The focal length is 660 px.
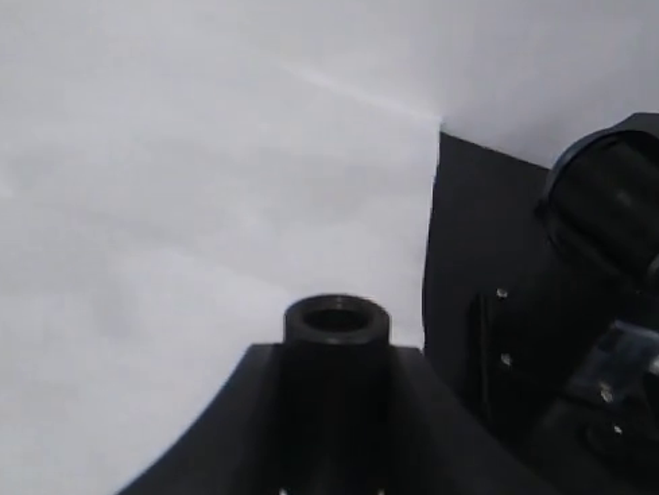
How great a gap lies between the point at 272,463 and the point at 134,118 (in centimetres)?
54.6

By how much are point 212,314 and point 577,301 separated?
22.7cm

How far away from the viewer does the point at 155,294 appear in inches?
17.22

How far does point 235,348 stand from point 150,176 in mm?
195

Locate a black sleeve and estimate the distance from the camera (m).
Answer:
(336, 414), 0.107 m

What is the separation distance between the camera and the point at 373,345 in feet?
0.35

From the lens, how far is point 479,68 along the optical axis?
68.5cm

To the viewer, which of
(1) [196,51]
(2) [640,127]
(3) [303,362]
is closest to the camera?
(3) [303,362]

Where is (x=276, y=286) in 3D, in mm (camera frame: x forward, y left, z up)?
(470, 37, -28)

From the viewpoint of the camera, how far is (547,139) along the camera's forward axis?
28.34 inches

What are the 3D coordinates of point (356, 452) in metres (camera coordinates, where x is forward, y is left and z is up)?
(0.110, -0.004, -0.033)

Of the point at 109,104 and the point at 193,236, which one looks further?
the point at 109,104

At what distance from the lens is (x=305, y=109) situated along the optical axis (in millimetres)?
701

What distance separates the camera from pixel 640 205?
0.35m

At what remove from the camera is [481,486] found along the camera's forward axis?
76 mm

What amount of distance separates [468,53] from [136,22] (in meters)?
0.36

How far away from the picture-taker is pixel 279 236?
517mm

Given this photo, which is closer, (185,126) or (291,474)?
(291,474)
